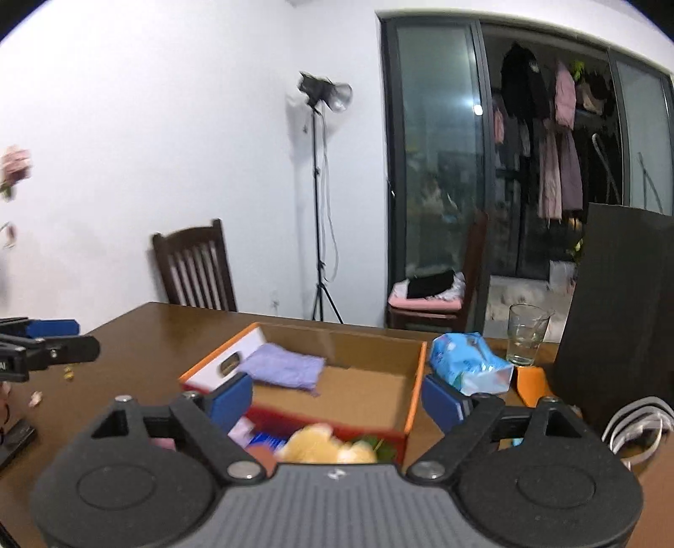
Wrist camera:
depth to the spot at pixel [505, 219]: 3.02 m
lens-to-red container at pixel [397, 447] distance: 0.32 m
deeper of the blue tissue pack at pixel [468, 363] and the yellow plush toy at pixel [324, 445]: The blue tissue pack
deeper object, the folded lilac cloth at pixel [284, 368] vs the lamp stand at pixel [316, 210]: The lamp stand
